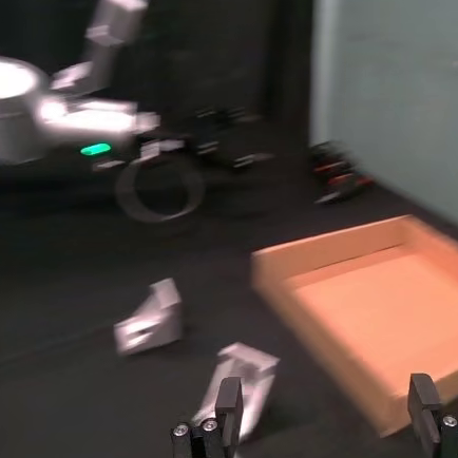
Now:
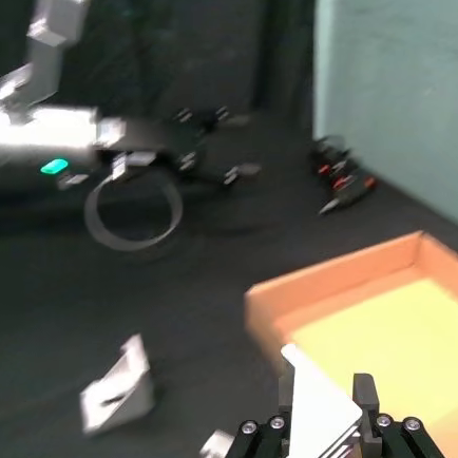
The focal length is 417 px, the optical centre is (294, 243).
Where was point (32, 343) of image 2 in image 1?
[75, 291]
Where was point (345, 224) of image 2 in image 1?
[342, 213]
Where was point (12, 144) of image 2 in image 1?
[64, 127]
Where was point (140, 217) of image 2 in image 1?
[162, 203]
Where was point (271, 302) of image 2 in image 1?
[280, 262]
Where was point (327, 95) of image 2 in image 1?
[328, 113]
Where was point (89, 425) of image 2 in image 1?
[123, 347]
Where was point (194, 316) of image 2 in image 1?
[211, 276]
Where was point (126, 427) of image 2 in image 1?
[157, 351]
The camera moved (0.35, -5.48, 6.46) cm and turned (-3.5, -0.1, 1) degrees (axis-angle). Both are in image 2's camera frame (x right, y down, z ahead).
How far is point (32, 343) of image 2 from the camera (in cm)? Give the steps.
Same point in image 1: (75, 291)
Lens distortion: small
Without the rotation = (75, 291) rotated by (3.5, 0.1, -1) degrees = (78, 269)
Parallax in y = 269 − 343 = -74 px
Pixels from centre = 269 − 243 = 26 px
Depth = (focal length × move down − pixels from centre × move ahead) ÷ parallax = (417 × (-5.48) − 26 × 6.46) ÷ (-74) = (-2285.16 − 167.96) ÷ (-74) = -2453.12 ÷ (-74) = 33.2 cm
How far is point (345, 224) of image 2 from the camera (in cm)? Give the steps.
Same point in image 1: (342, 213)
Lens distortion: small
Without the rotation = (342, 213) rotated by (3.5, 0.1, -1) degrees = (342, 186)
Parallax in y = 186 − 224 = -38 px
Pixels from centre = 186 − 243 = -57 px
Depth = (focal length × move down − pixels from centre × move ahead) ÷ parallax = (417 × (-5.48) − (-57) × 6.46) ÷ (-38) = (-2285.16 − (-368.22)) ÷ (-38) = -1916.94 ÷ (-38) = 50.4 cm
